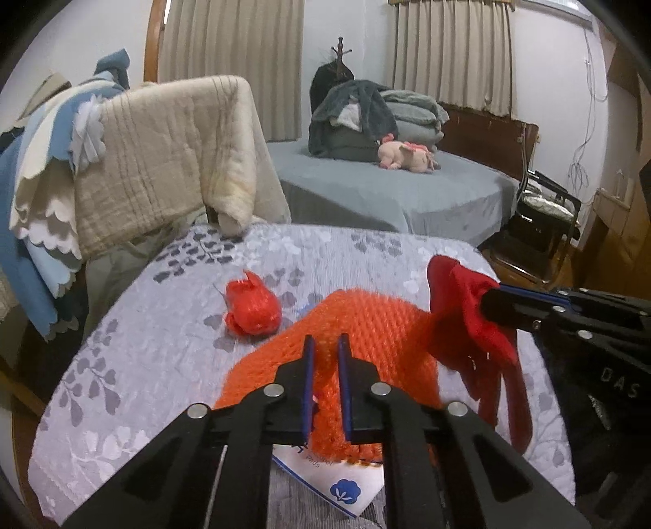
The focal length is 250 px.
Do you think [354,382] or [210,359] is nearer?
[354,382]

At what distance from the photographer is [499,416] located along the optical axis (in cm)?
16.0

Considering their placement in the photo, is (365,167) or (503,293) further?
(365,167)

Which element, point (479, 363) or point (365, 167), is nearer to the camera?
point (479, 363)

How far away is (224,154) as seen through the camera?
379 mm

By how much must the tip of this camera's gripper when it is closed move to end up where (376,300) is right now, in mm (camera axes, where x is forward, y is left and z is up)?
(70, -42, 16)

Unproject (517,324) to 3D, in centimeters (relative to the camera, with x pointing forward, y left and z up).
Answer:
(9.4, -9.5, -2.3)

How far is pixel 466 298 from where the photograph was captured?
0.418ft

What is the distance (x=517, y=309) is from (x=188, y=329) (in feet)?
0.942

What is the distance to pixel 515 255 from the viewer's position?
4.527 ft

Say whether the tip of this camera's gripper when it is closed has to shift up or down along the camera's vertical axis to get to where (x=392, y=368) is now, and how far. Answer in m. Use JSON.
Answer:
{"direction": "down", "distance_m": 0.024}

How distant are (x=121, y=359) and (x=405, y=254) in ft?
1.354

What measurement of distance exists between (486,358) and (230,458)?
149mm

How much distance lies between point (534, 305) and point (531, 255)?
1955 mm

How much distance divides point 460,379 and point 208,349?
0.820 ft

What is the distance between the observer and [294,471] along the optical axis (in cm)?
11.6

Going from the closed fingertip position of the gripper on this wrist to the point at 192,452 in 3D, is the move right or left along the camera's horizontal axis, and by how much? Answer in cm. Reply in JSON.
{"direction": "left", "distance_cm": 3.6}

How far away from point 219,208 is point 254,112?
214mm

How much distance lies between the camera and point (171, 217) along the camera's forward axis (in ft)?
1.299

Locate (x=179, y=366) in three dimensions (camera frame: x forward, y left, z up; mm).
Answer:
(201, 142, -86)

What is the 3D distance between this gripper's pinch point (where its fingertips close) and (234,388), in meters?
0.063

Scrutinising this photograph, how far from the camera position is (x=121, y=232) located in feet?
1.091

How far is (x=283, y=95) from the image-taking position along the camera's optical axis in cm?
202.6

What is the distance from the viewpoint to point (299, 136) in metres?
2.405

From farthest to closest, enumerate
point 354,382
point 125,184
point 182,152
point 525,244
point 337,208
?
point 525,244 > point 337,208 > point 182,152 > point 125,184 > point 354,382

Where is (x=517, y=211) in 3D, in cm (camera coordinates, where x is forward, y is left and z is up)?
(112.1, -114.3, 39.5)

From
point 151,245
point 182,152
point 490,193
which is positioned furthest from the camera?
point 151,245
